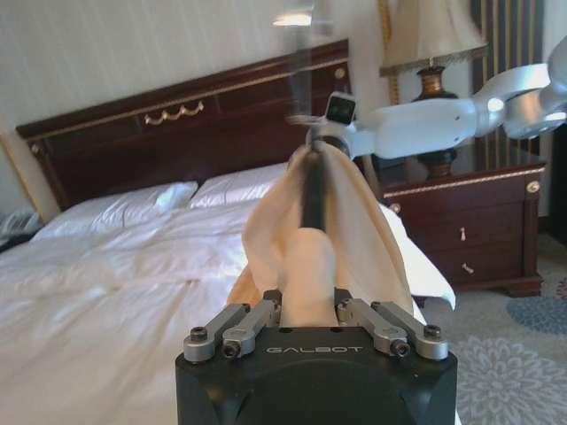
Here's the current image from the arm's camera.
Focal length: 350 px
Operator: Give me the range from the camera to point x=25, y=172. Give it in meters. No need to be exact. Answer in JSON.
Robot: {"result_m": 2.21}
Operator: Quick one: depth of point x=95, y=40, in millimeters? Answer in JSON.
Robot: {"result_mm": 1858}
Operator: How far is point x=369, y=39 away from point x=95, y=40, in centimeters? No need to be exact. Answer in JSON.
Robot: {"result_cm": 145}
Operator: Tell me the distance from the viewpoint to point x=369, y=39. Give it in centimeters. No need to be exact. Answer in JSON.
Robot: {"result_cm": 170}
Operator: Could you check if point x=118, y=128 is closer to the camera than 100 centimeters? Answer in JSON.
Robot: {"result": false}
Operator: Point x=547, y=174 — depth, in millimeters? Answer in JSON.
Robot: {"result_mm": 1794}
